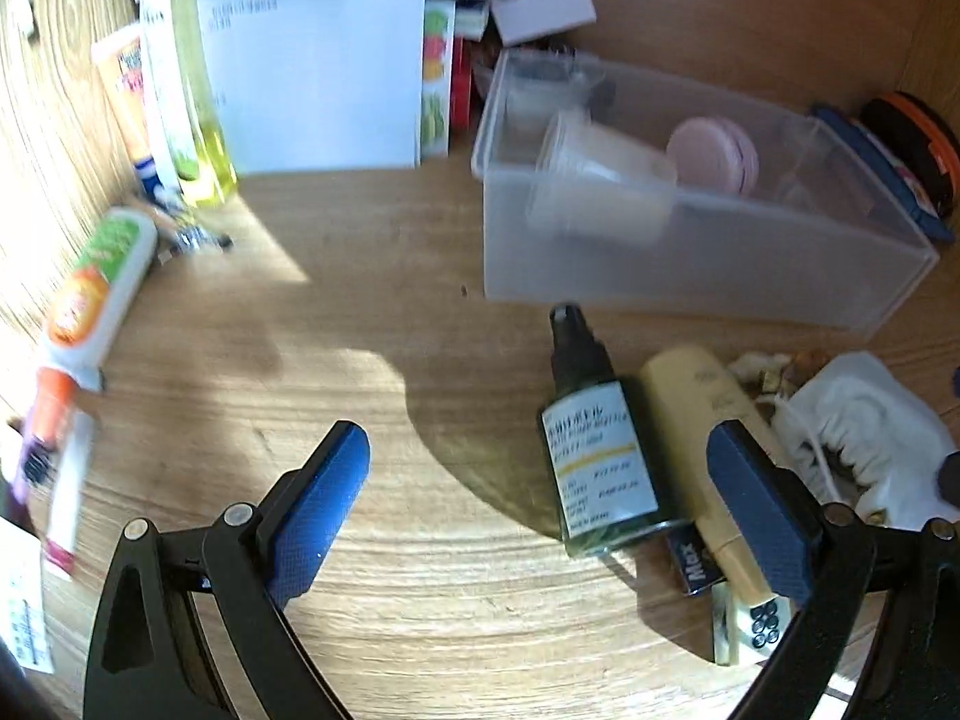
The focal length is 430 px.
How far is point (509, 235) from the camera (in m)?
0.17
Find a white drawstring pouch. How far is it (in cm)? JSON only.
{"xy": [865, 434], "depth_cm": 12.5}
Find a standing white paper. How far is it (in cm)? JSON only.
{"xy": [319, 68], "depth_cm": 20.6}
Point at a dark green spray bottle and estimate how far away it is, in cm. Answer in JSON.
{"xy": [602, 455], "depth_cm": 11.6}
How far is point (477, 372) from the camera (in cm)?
17.5
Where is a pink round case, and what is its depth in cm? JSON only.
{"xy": [716, 154], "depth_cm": 23.5}
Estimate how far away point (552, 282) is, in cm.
19.2
